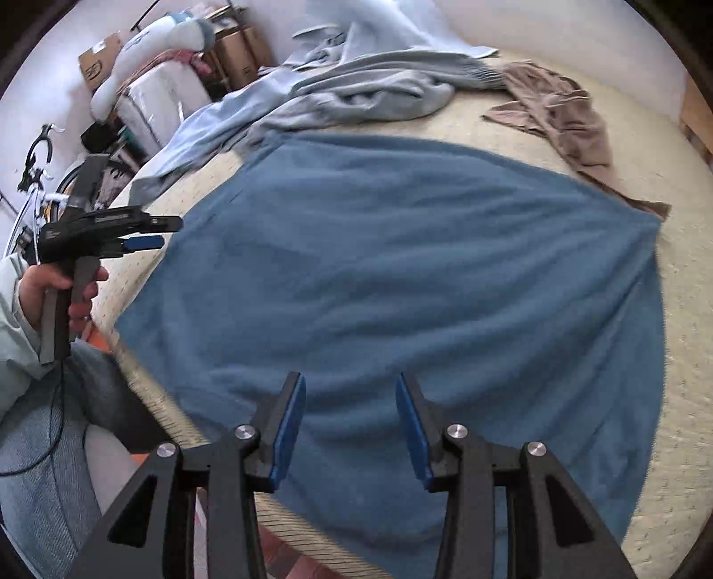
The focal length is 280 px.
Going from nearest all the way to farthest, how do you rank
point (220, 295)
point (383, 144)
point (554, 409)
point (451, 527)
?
point (451, 527) < point (554, 409) < point (220, 295) < point (383, 144)

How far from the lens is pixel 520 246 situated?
0.179 meters

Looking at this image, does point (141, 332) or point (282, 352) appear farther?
point (141, 332)

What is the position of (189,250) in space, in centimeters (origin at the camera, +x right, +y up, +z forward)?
(-18.2, 6.5, 26.4)

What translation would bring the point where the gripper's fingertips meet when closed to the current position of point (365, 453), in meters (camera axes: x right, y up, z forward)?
(0.007, -0.049, 0.016)

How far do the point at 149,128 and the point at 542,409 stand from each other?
1.474 metres

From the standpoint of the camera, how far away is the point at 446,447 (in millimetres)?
72

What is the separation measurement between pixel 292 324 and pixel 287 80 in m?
0.586

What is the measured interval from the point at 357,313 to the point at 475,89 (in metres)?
0.489

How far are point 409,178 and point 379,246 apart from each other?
0.091 m

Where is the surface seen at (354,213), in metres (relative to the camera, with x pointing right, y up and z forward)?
(0.003, 0.084, 0.231)

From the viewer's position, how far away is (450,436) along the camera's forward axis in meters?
0.073

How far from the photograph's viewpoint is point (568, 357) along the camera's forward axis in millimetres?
141

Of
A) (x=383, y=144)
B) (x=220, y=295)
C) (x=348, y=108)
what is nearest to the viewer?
(x=220, y=295)

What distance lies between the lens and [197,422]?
0.566 ft

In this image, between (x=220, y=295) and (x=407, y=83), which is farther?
(x=407, y=83)

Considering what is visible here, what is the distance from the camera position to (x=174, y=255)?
270 mm

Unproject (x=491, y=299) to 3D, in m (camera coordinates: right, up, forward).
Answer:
(0.095, 0.006, 0.168)

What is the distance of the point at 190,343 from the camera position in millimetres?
209

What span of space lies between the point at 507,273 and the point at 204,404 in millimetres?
246

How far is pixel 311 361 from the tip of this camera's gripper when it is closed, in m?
0.058

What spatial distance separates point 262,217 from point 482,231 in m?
0.206

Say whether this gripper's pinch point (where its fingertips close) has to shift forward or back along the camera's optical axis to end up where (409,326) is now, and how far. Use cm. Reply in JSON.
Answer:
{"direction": "forward", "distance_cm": 4.6}

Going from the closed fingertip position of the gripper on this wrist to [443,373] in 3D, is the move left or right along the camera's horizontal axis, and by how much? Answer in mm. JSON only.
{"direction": "right", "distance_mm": 55}

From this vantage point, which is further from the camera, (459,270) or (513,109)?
(513,109)

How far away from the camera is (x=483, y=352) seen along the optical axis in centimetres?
15.5

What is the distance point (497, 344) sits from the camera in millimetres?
155
